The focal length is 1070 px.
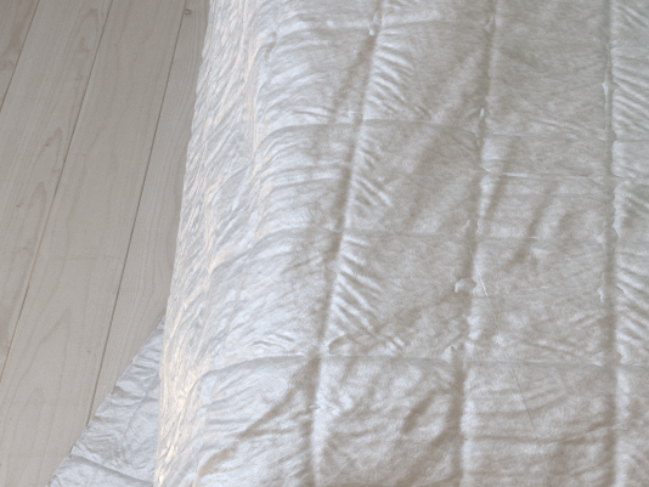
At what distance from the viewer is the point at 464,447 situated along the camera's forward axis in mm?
581

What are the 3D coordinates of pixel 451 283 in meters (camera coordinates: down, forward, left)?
(0.02, 0.62, -0.07)

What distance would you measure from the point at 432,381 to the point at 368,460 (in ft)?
0.18

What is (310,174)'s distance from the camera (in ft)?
2.21

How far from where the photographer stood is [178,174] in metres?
1.36

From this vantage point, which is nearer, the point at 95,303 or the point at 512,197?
the point at 512,197

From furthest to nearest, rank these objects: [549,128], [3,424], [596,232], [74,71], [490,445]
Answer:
1. [74,71]
2. [3,424]
3. [549,128]
4. [596,232]
5. [490,445]

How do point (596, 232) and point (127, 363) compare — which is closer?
point (596, 232)

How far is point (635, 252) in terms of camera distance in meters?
0.61

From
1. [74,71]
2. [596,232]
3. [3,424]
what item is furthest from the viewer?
[74,71]

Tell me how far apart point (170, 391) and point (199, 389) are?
7.1 inches

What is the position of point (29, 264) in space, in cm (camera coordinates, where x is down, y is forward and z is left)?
(2, 132, 35)

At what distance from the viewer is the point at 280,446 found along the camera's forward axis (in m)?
0.60

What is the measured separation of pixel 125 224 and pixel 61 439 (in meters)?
0.28

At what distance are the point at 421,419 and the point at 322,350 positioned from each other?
2.8 inches

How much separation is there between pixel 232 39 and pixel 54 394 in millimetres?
519

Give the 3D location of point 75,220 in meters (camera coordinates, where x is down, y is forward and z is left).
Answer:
(-0.03, 1.35, 0.30)

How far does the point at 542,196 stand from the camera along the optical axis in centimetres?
65

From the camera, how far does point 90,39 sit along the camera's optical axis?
5.01ft

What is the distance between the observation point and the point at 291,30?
753 millimetres

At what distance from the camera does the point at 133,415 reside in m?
1.17
